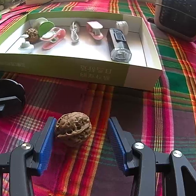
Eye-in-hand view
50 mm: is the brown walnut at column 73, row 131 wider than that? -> No
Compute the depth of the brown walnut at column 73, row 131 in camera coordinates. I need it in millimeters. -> Approx. 102 mm
